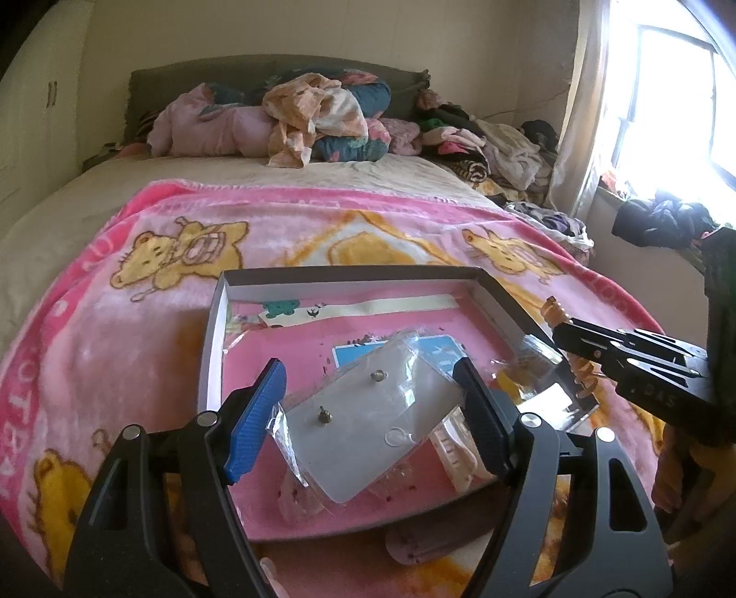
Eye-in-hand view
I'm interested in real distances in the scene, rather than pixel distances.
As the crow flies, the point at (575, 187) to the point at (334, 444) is 196 cm.
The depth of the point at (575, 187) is 134 cm.
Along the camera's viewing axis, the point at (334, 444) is 9 cm out.
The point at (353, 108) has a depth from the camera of 93 cm.
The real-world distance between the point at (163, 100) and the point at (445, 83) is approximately 205 cm.
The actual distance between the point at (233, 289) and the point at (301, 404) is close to 19 cm.
